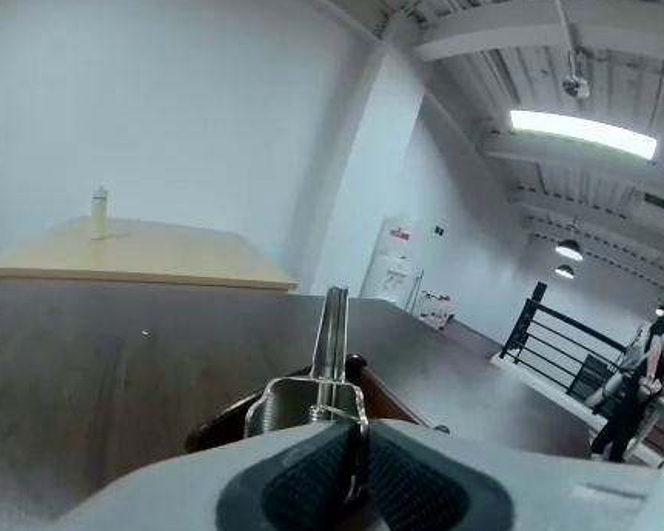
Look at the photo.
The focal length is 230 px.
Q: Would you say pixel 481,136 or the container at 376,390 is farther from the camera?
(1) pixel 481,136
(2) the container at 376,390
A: 1
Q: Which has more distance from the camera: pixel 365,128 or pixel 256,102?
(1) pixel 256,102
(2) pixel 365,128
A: 2
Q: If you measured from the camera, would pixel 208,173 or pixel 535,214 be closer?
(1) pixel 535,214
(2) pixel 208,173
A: 2
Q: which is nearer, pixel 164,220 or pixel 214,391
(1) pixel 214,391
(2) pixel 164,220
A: 1
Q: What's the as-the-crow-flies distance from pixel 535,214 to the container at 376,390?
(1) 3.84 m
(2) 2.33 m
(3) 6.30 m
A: 3
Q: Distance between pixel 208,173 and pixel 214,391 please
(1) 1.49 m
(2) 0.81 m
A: 1
